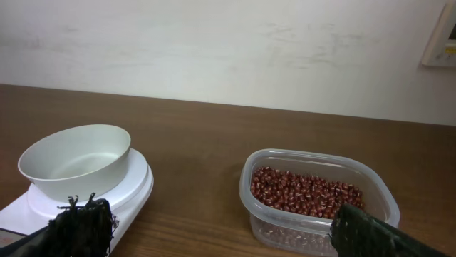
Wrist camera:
Considering only the image, should the bowl @ (73,163) be slid left or right to align with the gripper? right
left or right: which way must the scale @ (26,215) be moved to line up with the gripper? right
In the wrist camera image, which vertical direction is the bowl @ (73,163) from the scale @ (26,215)? Reply with down or up. up
